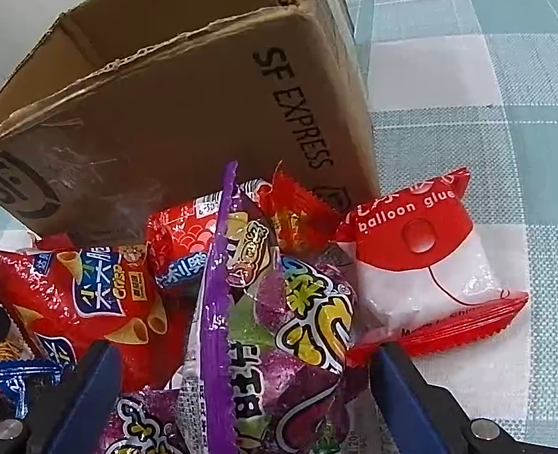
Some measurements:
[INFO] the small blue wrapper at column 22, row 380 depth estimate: 5.3 inches
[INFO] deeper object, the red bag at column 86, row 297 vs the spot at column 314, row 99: the red bag at column 86, row 297
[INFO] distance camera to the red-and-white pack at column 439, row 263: 5.1 inches
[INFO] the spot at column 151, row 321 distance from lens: 6.3 inches
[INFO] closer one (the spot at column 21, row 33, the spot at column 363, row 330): the spot at column 363, row 330
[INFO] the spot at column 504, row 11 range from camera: 9.1 inches
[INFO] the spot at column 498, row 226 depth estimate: 6.0 inches
